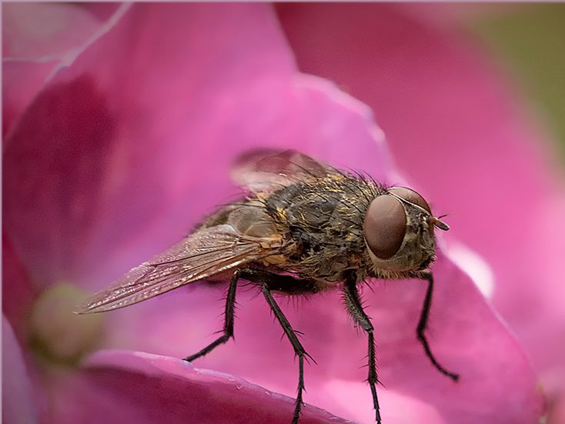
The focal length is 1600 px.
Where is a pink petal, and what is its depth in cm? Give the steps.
Position in the image: (404, 368)
Endpoints: (108, 315), (543, 402)
Apparent size = √((543 − 108)² + (402 − 315)²) = 444 px
Actual size ≈ 1.0 cm
Distance = focal length × actual size / apparent size = 1600 × 1.0 / 444 = 3.6 cm
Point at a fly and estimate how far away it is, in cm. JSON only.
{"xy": [296, 248], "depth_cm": 3.8}
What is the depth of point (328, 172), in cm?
3.9
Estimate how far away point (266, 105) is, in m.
0.04
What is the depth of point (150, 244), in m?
0.04
